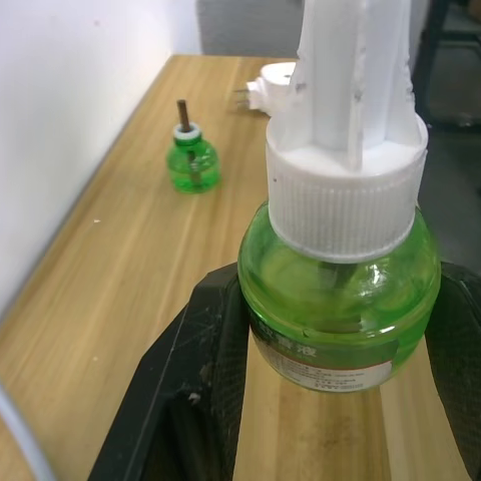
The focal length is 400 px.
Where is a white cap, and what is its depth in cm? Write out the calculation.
Position in the image: (347, 137)
Edges: (268, 131), (426, 131)
Size in pixels = 426 − 268 = 158 px
Real size ≈ 2.4 cm
Depth = focal length × real size / size in pixels = 400 × 2.4 / 158 = 6.1 cm
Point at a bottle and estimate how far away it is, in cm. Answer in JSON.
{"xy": [338, 265], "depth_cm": 6.6}
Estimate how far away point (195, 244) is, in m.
0.306
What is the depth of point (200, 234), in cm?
31.3
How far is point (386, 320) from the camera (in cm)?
6.9
